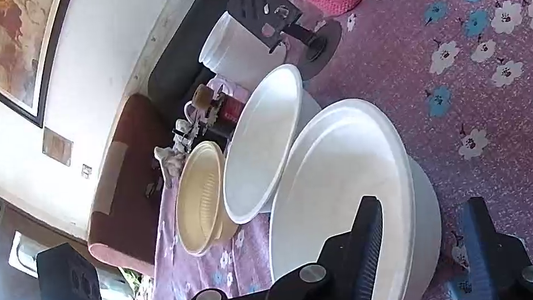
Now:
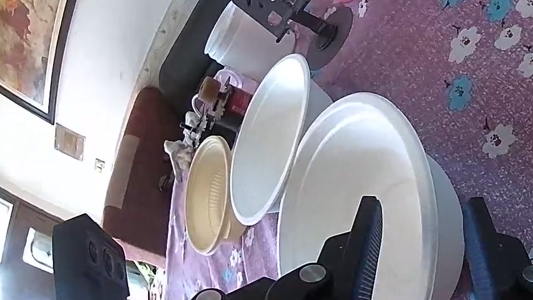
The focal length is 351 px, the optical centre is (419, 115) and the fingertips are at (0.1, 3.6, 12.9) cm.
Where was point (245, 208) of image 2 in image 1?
[238, 208]
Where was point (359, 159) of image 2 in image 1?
[346, 161]
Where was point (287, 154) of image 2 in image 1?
[279, 158]
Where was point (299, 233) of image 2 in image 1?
[291, 233]
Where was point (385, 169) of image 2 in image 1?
[370, 170]
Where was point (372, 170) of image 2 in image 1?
[358, 172]
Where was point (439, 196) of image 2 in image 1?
[419, 194]
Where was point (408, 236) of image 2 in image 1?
[390, 232]
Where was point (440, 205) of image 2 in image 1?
[419, 202]
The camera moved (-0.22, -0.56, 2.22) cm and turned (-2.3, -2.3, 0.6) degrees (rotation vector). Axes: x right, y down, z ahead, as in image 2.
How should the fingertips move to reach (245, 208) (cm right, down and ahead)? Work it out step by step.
In image 1: (238, 208)
Lens distortion: too large to triangulate
Estimated depth ≈ 27.8 cm
Right of the camera ≈ -15.5 cm
Down from the camera ≈ 8.3 cm
From the fingertips = (right, down, depth) − fingertips = (-15.5, 8.3, 27.8) − (0.1, 3.6, 12.9) = (-15.6, 4.7, 14.9) cm
Between the fingers? no
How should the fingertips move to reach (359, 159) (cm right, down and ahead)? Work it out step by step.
In image 1: (346, 161)
Lens distortion: small
Corrected for the turn = (346, 161) rotated by (2.3, 2.3, -0.6) degrees = (361, 147)
Shift in y = 147 − 159 = -12 px
Pixels from centre = 147 − 115 = 32 px
Depth = (focal length × move down − pixels from centre × move ahead) ÷ shift = (351 × (-0.56) − 32 × 2.22) ÷ (-12) = (-196.56 − 71.04) ÷ (-12) = -267.6 ÷ (-12) = 22.3 cm
Right of the camera = (x − centre x) × depth ÷ focal length = (359 − 419) × 22.3 ÷ 351 = -3.8 cm
Down from the camera = (y − centre y) × depth ÷ focal length = (159 − 115) × 22.3 ÷ 351 = 2.8 cm
From the fingertips = (right, down, depth) − fingertips = (-3.8, 2.8, 22.3) − (0.1, 3.6, 12.9) = (-3.9, -0.8, 9.4) cm
Between the fingers? no
